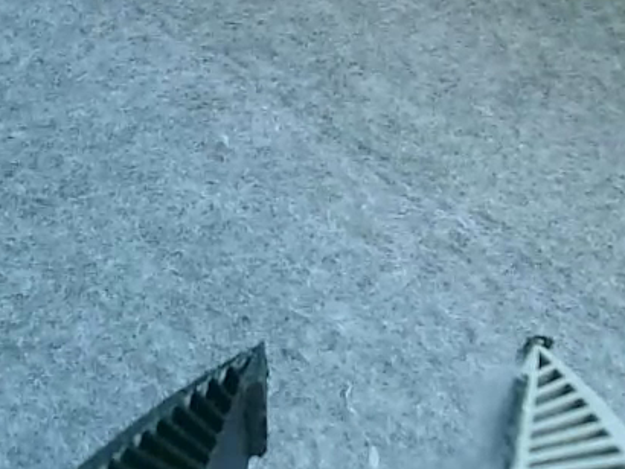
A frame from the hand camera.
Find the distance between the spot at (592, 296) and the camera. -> 0.242 meters.
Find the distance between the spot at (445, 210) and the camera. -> 0.256 meters.
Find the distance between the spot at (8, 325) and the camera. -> 0.210 meters.
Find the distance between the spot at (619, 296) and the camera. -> 0.243 meters.
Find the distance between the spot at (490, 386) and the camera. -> 0.218 meters.
